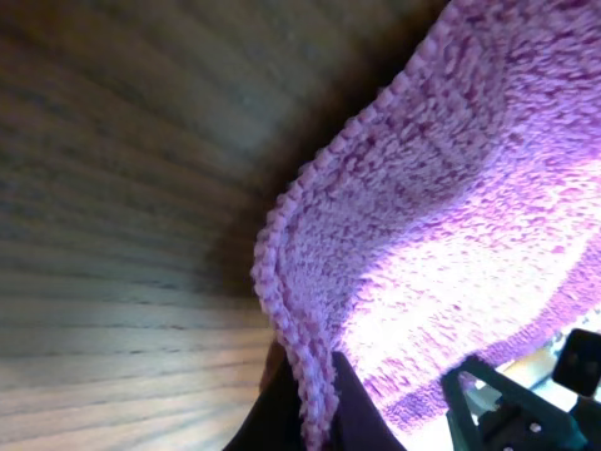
The spot at pixel [585, 341] sits 263 mm from the camera.
The spot at pixel [247, 244] sits 70 mm from the camera.
The spot at pixel [243, 391] sits 126 mm from the camera.
The spot at pixel [289, 298] sits 74 mm from the camera.
The spot at pixel [165, 155] sits 48 mm from the camera.
The spot at pixel [443, 92] sits 67 mm from the camera.
The spot at pixel [214, 318] has a depth from the camera of 83 mm.
The direct distance between the spot at pixel [247, 244] and the spot at pixel [585, 341] works out to 285 mm.
